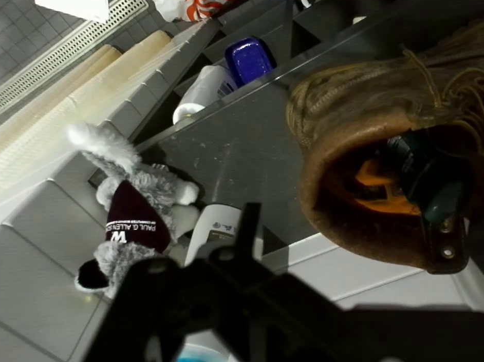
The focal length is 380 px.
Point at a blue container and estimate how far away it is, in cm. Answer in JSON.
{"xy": [247, 58], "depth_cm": 64.7}
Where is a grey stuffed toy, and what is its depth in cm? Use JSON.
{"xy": [169, 193], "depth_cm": 40.6}
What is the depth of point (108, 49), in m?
1.153
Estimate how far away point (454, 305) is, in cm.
32.5
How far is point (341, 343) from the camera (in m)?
0.073
